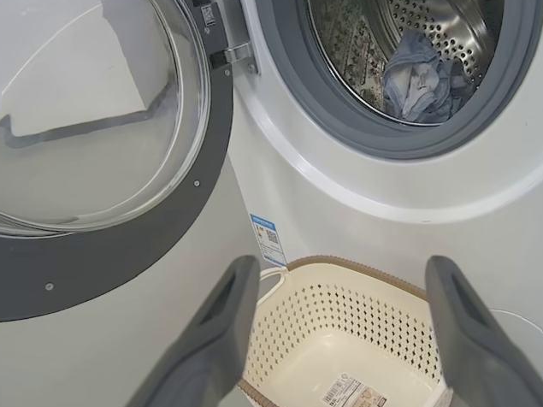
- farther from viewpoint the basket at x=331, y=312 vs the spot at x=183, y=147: The basket at x=331, y=312.
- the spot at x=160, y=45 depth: 48.0 cm.
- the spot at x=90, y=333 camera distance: 76.8 cm.
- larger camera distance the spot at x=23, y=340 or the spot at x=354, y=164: The spot at x=23, y=340.
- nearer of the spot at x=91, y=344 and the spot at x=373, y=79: The spot at x=373, y=79.
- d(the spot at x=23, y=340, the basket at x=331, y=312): 55.4 cm.
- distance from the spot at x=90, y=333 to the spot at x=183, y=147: 43.1 cm.
